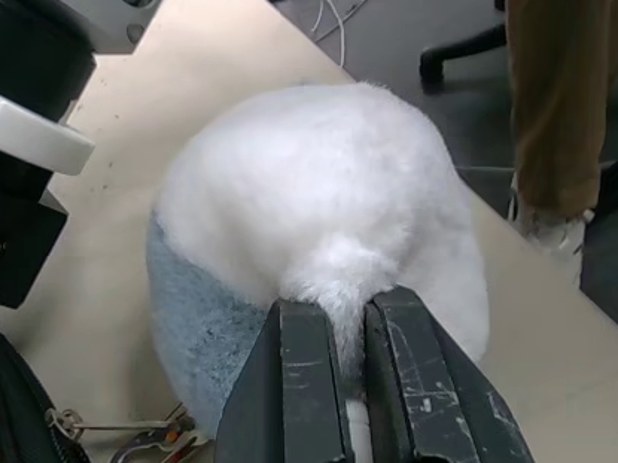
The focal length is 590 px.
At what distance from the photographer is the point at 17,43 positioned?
11.1 cm

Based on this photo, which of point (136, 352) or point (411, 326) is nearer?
point (411, 326)

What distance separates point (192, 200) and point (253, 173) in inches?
0.57

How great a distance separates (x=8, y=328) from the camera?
185 mm

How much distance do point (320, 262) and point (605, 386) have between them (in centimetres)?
9.9

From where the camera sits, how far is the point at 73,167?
0.397 ft

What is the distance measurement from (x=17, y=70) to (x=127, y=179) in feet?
0.373

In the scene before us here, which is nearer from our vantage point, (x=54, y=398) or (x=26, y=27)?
(x=26, y=27)

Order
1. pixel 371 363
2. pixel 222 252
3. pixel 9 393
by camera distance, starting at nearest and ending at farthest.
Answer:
1. pixel 371 363
2. pixel 222 252
3. pixel 9 393

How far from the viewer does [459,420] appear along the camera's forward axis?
0.215 ft

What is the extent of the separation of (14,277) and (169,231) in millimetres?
49

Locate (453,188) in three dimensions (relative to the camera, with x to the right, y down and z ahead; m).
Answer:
(0.027, -0.008, 0.114)

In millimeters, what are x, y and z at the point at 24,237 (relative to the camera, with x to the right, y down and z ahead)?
(-63, 1, 128)

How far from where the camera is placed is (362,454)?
7.3 centimetres

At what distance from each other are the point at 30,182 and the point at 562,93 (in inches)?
32.43

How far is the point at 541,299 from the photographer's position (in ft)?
0.534

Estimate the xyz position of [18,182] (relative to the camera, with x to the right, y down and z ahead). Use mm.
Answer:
(-60, -10, 120)

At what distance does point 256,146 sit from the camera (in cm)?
9.9

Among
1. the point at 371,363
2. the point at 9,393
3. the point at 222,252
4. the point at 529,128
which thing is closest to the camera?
the point at 371,363

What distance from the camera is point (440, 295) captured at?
0.105 metres

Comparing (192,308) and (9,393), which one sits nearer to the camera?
(192,308)

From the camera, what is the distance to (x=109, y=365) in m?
0.171

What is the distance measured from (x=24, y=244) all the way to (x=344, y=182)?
3.07 inches
